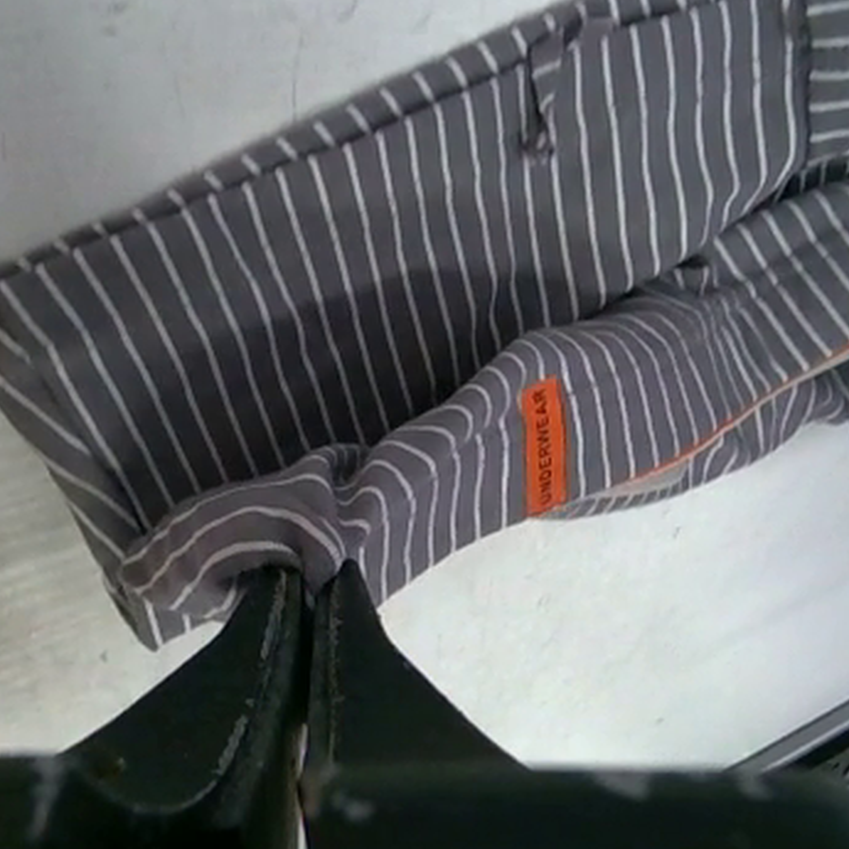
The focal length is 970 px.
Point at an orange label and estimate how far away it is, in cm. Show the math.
Position in the image: (545, 449)
Endpoints: (541, 380), (548, 510)
Span in the image = sqrt((548 - 541)^2 + (510 - 380)^2) = 130 px
Real span: about 2.8 cm
Distance from the camera = focal length * real span / span in the image = 970 * 2.8 / 130 = 20.9 cm
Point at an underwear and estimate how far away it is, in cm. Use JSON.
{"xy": [557, 276], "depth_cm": 21.3}
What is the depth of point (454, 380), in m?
0.212
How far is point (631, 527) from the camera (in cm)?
30.6
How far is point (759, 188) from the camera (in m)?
0.221
